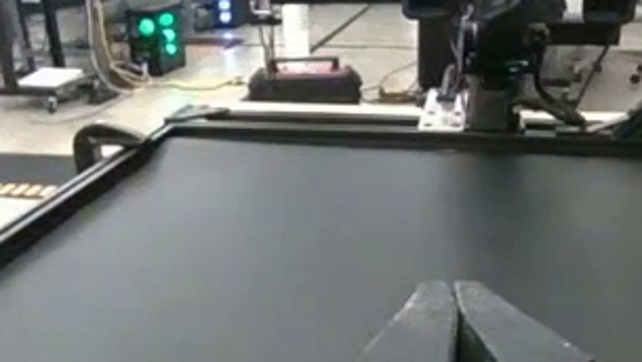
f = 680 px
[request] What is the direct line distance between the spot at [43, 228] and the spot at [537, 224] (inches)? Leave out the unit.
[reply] 15.0
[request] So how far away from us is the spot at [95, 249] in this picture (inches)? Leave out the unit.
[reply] 20.2
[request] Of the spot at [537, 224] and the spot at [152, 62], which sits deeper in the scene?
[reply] spot at [152, 62]
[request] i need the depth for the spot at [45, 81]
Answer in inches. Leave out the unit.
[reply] 151.8
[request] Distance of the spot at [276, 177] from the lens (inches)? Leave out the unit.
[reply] 24.6
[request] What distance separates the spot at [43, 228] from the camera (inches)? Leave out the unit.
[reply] 21.3
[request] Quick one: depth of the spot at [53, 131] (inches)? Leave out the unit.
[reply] 129.8
